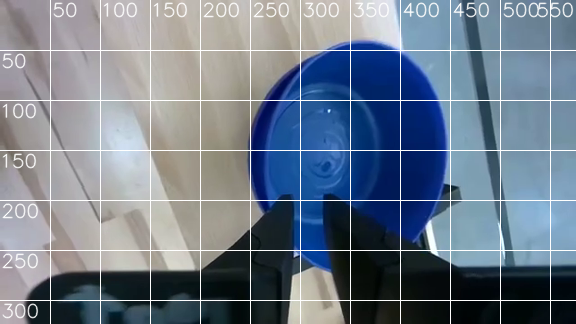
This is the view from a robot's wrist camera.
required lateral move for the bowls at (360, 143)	right
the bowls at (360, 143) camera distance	20.2 centimeters
